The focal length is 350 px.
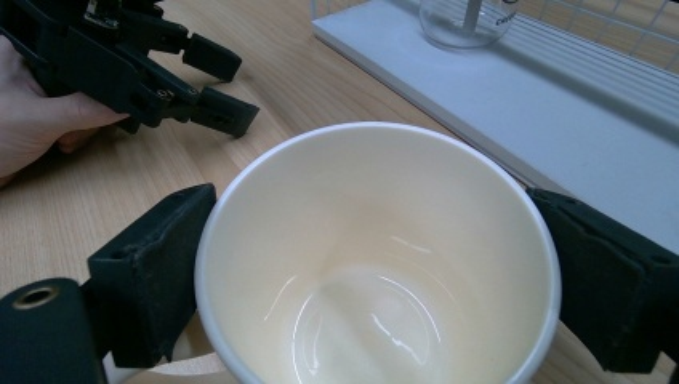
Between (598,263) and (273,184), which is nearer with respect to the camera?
(598,263)

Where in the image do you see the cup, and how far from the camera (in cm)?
(377, 256), 13.2 cm

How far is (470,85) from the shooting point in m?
0.243

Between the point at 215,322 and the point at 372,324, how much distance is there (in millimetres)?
64

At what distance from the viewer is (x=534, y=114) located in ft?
0.721

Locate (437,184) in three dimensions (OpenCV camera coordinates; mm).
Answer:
(29, -2, 103)

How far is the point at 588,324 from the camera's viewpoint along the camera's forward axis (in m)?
0.072

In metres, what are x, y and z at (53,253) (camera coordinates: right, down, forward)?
(-0.157, 0.034, 0.190)

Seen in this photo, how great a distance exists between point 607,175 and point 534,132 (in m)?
0.045

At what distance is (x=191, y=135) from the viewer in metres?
0.247

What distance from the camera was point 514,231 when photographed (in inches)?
3.44

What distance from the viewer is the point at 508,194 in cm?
8.8

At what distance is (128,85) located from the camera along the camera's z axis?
0.178m

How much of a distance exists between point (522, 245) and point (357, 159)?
0.165 ft

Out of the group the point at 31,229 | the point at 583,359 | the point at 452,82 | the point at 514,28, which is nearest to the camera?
the point at 583,359

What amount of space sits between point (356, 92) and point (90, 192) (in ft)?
0.639

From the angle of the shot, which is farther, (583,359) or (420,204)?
(583,359)

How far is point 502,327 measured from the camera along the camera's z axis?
8.5 centimetres
